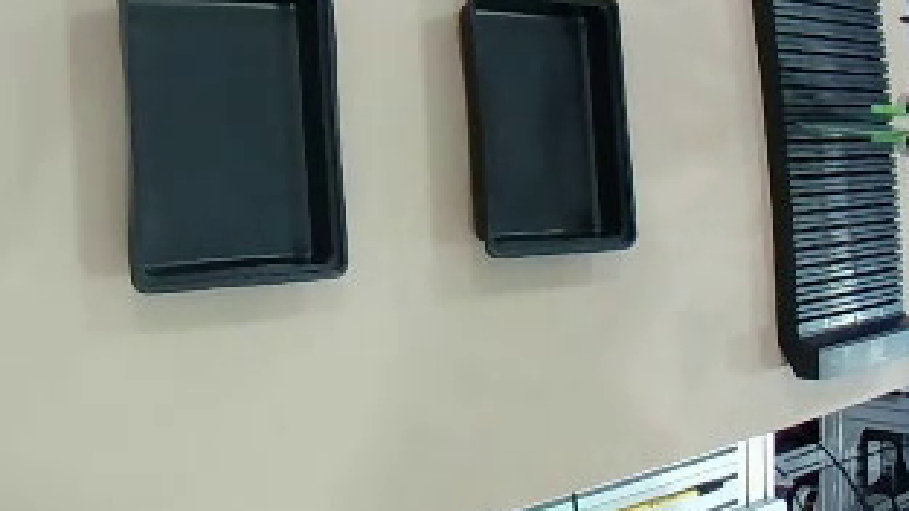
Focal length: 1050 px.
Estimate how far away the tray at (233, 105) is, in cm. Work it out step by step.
Physical size ≈ 12.8 cm
Edge pixels: (129, 130), (335, 121)
Size in pixels = √((335 − 129)² + (130 − 121)²) = 206 px
Distance = focal length × physical size / size in pixels = 1050 × 12.8 / 206 = 65.2 cm
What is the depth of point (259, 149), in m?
0.648
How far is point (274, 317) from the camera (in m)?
0.659
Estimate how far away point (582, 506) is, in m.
0.949
